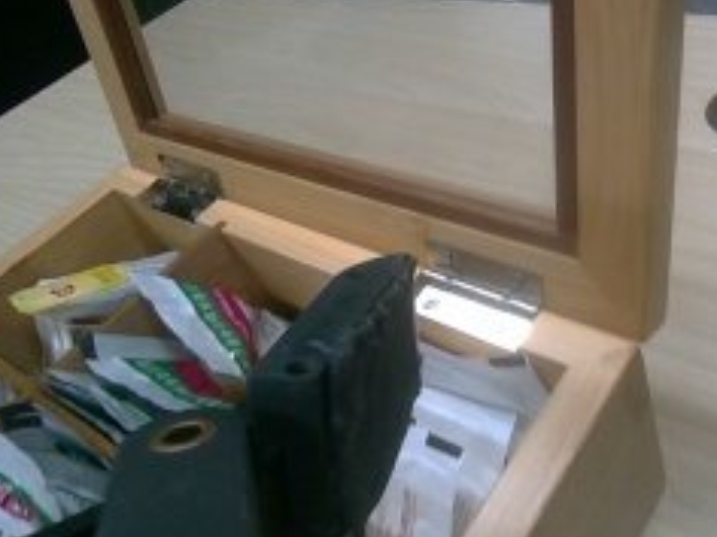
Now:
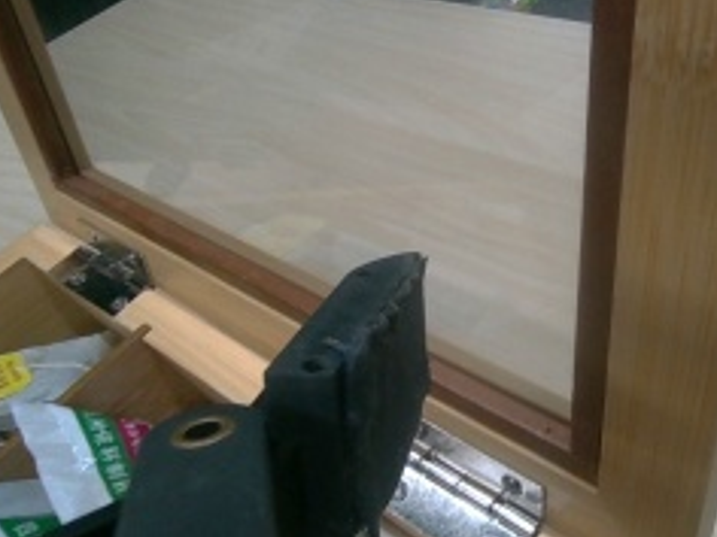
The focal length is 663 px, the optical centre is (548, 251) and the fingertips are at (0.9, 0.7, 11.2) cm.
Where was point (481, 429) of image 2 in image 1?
[492, 238]
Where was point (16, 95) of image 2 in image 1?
[115, 63]
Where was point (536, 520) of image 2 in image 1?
[536, 305]
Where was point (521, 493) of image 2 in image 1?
[524, 288]
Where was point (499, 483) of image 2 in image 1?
[508, 285]
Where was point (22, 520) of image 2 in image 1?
[141, 359]
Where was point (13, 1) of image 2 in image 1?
out of view
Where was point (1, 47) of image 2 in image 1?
[106, 28]
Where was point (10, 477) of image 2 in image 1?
[129, 331]
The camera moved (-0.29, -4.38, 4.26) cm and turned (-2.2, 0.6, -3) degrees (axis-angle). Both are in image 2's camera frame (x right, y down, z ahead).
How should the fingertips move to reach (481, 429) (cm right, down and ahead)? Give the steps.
Same point in image 1: (492, 238)
Lens distortion: small
Corrected for the turn = (492, 238) rotated by (2.2, -0.6, 3) degrees = (486, 209)
Disparity in y = 209 - 429 = -220 px
Pixels from centre = 209 - 251 = -42 px
Depth = (focal length * move down - pixels from centre * move ahead) / disparity = (663 * (-4.38) - (-42) * 4.26) / (-220) = (-2903.94 - (-178.92)) / (-220) = -2725.02 / (-220) = 12.4 cm
Right of the camera = (x - centre x) * depth / focal length = (481 - 548) * 12.4 / 663 = -1.3 cm
Down from the camera = (y - centre y) * depth / focal length = (429 - 251) * 12.4 / 663 = 3.3 cm
Offset = (right, down, depth) - fingertips = (-1.3, 3.3, 12.4) - (0.9, 0.7, 11.2) = (-2.2, 2.6, 1.2) cm
If I closed now, would that point be between the fingertips? no
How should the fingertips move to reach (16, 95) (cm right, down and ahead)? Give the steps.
Same point in image 1: (115, 63)
Lens distortion: small
Corrected for the turn = (115, 63) rotated by (2.2, -0.6, 3) degrees = (111, 11)
Disparity in x = 111 - 16 = 95 px
Pixels from centre = 111 - 548 = -437 px
Depth = (focal length * move right - pixels from centre * move ahead) / disparity = (663 * (-0.29) - (-437) * 4.26) / 95 = (-192.27 - (-1861.62)) / 95 = 1669.35 / 95 = 17.6 cm
Right of the camera: about -14.3 cm
Down from the camera: about -4.2 cm
Offset = (right, down, depth) - fingertips = (-14.3, -4.2, 17.6) - (0.9, 0.7, 11.2) = (-15.2, -4.9, 6.4) cm
If I closed now, would that point be between the fingertips? no
